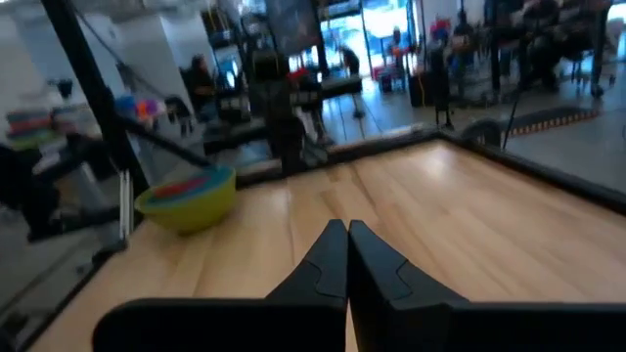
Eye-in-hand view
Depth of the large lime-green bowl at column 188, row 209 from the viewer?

about 53.5 centimetres

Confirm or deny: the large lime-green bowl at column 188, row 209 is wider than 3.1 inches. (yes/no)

yes

